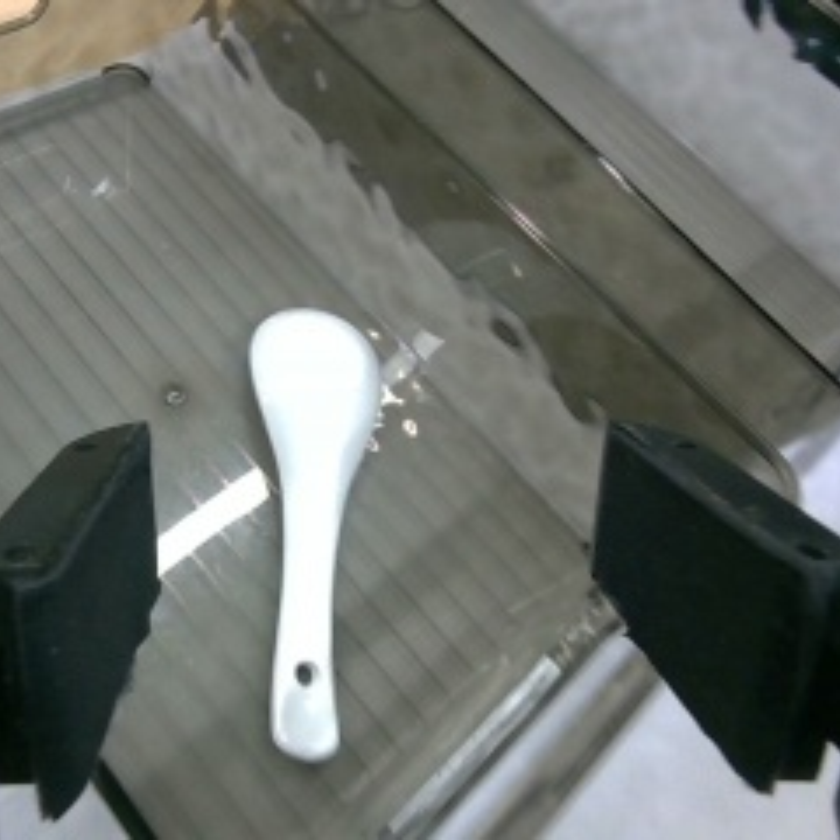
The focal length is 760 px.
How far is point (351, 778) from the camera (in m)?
0.193
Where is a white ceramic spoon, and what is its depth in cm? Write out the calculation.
Pixel: (316, 369)
Endpoints: (313, 312), (335, 752)
Apparent size = √((335 - 313)² + (752 - 312)²) = 441 px
True size ≈ 12.4 cm
Distance from the camera = focal length · true size / apparent size = 760 · 12.4 / 441 = 21.4 cm
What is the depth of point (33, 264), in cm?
24.1
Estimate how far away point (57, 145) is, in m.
0.264
